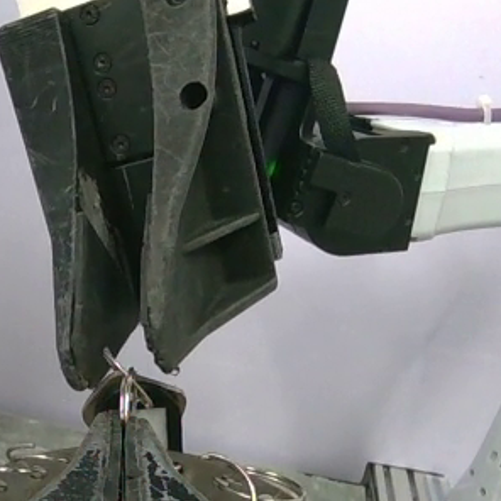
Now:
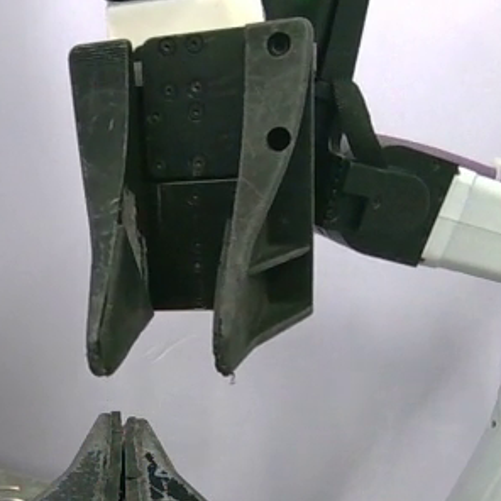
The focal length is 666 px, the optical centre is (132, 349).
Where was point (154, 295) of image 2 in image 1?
moved
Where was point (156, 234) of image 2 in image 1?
moved
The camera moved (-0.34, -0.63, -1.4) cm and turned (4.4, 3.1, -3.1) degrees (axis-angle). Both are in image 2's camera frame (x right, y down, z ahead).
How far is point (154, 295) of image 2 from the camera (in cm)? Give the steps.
Same point in image 1: it moved, so can't triangulate
Depth ≈ 26.0 cm
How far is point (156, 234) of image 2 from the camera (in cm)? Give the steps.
Same point in image 1: it moved, so can't triangulate
Depth ≈ 25.3 cm
